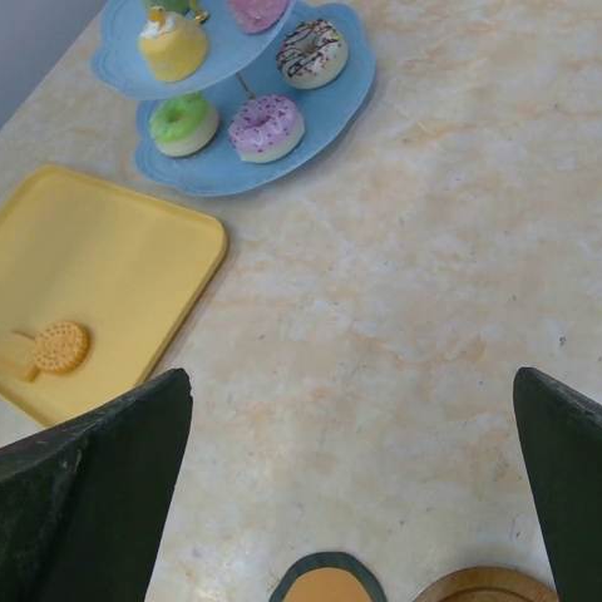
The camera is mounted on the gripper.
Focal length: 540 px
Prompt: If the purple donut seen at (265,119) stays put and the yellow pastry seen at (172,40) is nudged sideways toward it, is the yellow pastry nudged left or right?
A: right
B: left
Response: A

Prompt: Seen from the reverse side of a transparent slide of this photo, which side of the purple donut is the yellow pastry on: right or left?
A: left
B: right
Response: B

